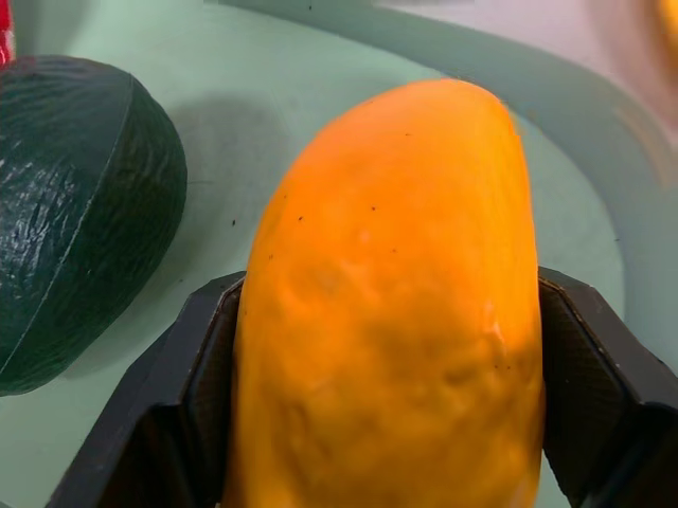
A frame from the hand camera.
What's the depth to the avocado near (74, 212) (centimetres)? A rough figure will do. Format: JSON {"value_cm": 9}
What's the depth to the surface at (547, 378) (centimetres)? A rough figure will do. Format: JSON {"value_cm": 7}
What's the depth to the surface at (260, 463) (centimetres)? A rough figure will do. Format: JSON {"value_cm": 6}
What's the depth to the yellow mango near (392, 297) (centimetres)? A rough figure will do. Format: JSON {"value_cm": 6}
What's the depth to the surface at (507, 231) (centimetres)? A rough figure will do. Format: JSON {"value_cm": 7}
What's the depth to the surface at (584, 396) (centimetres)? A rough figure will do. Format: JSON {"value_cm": 6}
